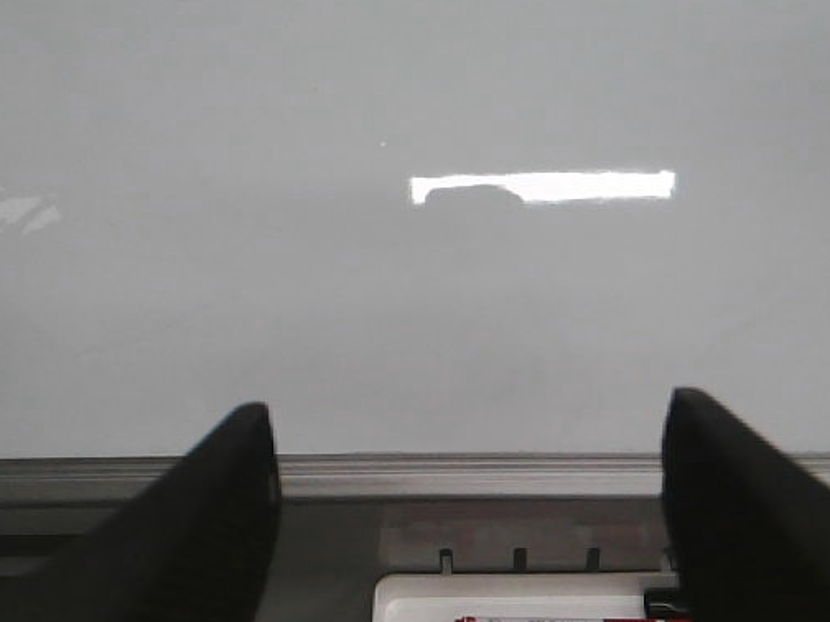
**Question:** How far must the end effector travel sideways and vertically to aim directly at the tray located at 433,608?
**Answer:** Left: 18 mm, down: 271 mm.

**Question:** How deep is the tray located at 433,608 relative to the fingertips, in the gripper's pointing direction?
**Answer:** 240 mm.

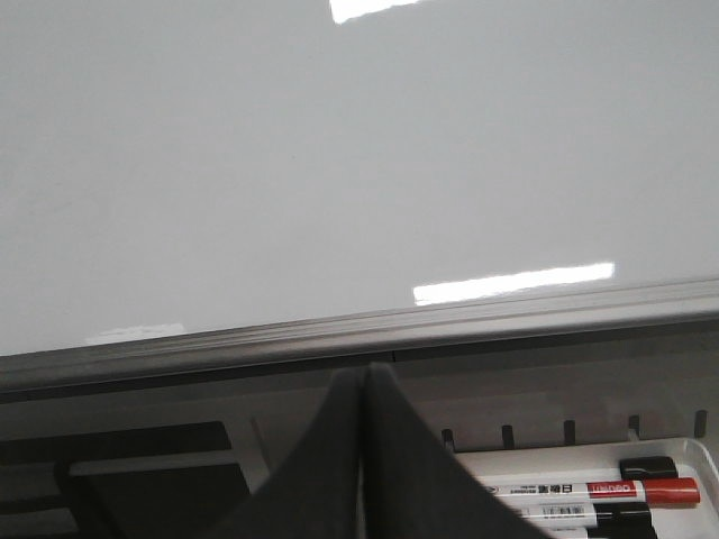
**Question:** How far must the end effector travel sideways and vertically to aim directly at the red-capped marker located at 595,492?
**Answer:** Right: 148 mm, down: 190 mm.

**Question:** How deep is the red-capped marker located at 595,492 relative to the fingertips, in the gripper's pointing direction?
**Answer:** 174 mm.

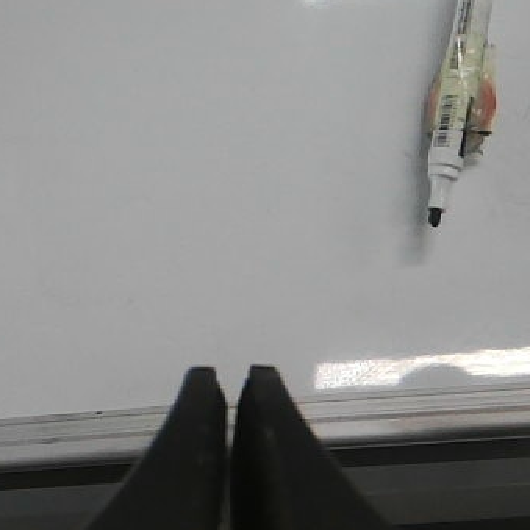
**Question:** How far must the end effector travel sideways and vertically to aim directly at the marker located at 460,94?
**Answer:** Right: 101 mm, up: 0 mm.

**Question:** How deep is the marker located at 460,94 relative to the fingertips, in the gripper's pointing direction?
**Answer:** 225 mm.

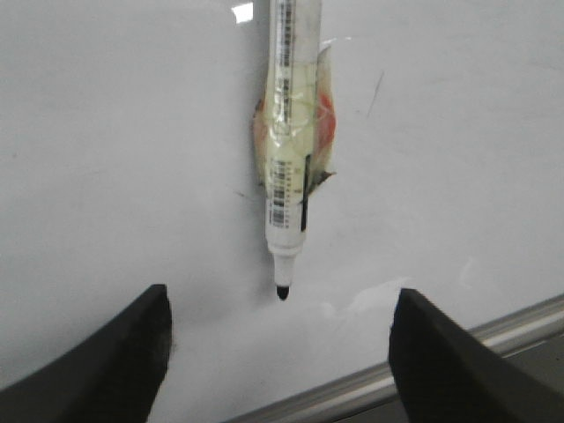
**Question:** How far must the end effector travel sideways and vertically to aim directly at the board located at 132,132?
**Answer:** Left: 50 mm, up: 39 mm.

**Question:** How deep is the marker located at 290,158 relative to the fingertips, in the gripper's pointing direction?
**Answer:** 36 mm.

